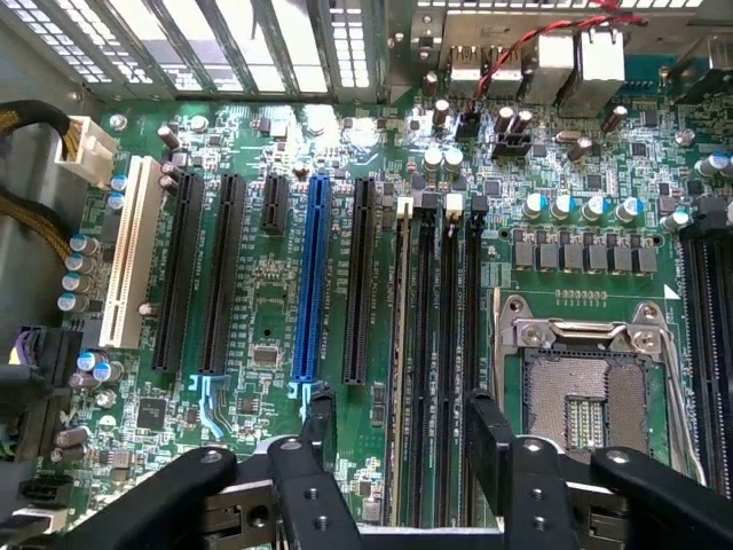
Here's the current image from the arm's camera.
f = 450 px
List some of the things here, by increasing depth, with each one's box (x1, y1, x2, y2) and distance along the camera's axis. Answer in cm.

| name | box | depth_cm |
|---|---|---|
| white power connector | [13, 506, 69, 534] | 18.3 |
| green computer motherboard | [44, 58, 732, 526] | 19.9 |
| white power connector | [55, 116, 118, 189] | 20.3 |

